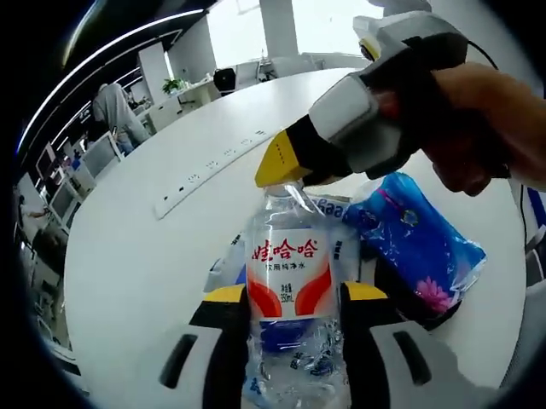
Q: How much distance separates the camera from the spot at pixel (x=281, y=71)? In cm, please. Roughly is fine.
A: around 105 centimetres
Q: How much distance separates the camera from the spot at pixel (x=273, y=251)? In cm, please. Roughly is fine.
A: around 9 centimetres
Q: How much distance separates the camera from the spot at pixel (x=211, y=213)? In cm, please. Roughly is fine.
A: around 22 centimetres
Q: How much distance separates the camera from the spot at pixel (x=264, y=60)? In cm, please. Roughly is fine.
A: around 220 centimetres
Q: How much distance separates the camera from the spot at pixel (x=323, y=192)? In cm, please. Roughly is fine.
A: around 22 centimetres
Q: How much distance separates the camera from the spot at pixel (x=171, y=110)? In cm, please. Roughly is fine.
A: around 202 centimetres
Q: How much is the distance from the spot at pixel (x=323, y=192) to the spot at pixel (x=273, y=251)? In cm, please. Roughly is fine.
A: around 15 centimetres
Q: Quick one: depth of the spot at pixel (x=363, y=163)? In cm, please. Roughly is fine.
A: around 8 centimetres
